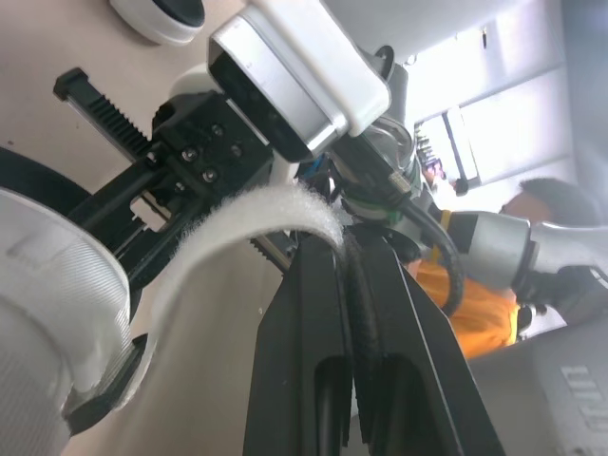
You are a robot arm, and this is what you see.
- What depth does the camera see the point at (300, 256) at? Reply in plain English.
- The camera is 75 mm from the point at (300, 256).
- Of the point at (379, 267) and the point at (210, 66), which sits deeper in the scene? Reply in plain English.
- The point at (210, 66) sits farther back.
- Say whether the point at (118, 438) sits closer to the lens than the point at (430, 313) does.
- no
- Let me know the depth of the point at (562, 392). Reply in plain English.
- The camera is 216 mm from the point at (562, 392).
